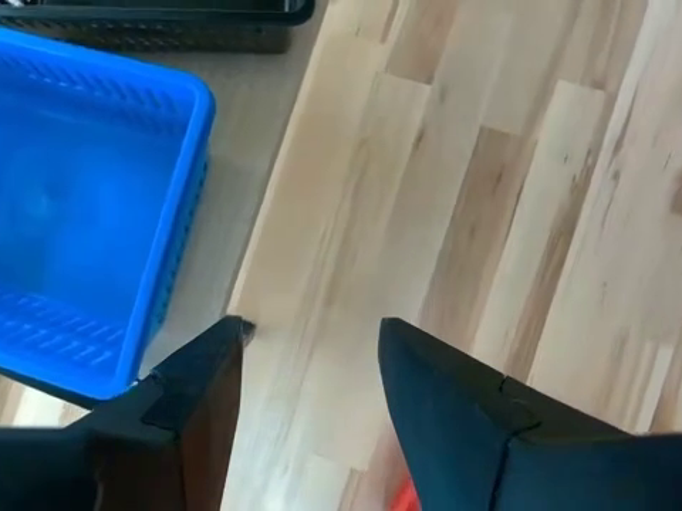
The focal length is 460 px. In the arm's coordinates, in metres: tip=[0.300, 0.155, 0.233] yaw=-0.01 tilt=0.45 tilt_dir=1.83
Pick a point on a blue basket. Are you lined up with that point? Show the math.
Blue basket: pixel (6, 213)
Spot straight below the gripper: (332, 311)
Gap right in the picture: about -0.151 m
Gap up in the picture: about 0.049 m
Picture right, in the arm's axes = (cos(yaw), sin(yaw)) = (cos(-0.01), sin(-0.01)) = (1.000, -0.010)
Picture up, in the arm's axes = (-sin(yaw), cos(yaw)) = (0.010, 1.000)
Move = gap right * picture right + gap up * picture up = -0.151 * (1.000, -0.010) + 0.049 * (0.010, 1.000) = (-0.151, 0.051) m
Target = tip + move = (0.300, 0.155) + (-0.151, 0.051) = (0.149, 0.206) m
Length of the move = sqrt((-0.151)^2 + 0.051^2) = 0.159 m
Lined up (within 0.02 m)? 0.159 >= 0.02, so no
